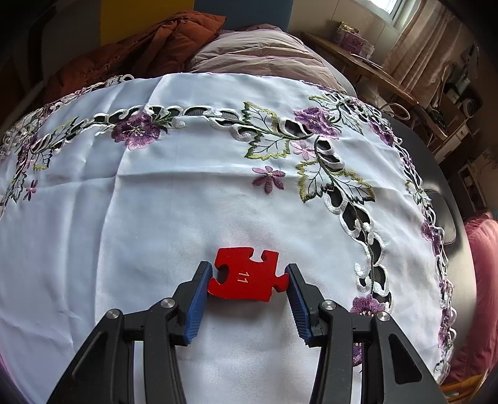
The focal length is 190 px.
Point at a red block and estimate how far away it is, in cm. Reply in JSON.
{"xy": [249, 279], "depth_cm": 10.8}
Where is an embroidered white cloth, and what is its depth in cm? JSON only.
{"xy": [127, 183], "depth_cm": 13.4}
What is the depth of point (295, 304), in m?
0.092
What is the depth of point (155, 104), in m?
0.178
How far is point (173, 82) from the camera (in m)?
0.203
